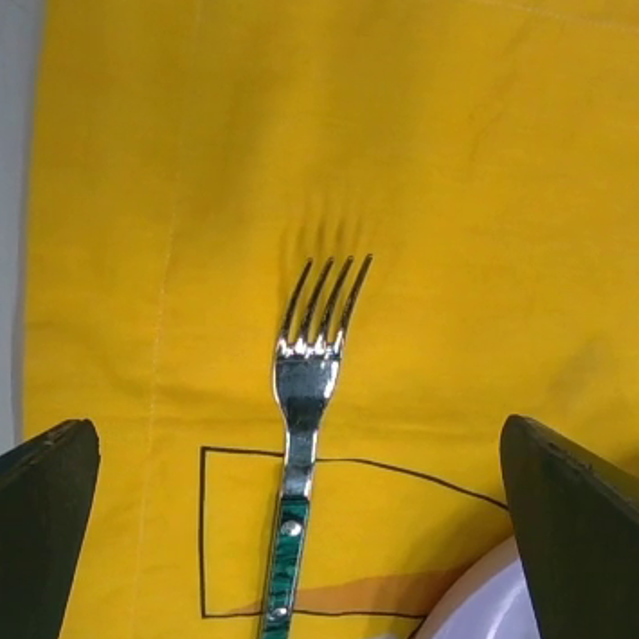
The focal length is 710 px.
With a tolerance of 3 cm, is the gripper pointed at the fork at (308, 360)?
No
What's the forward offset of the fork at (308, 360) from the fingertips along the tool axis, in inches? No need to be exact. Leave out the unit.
3
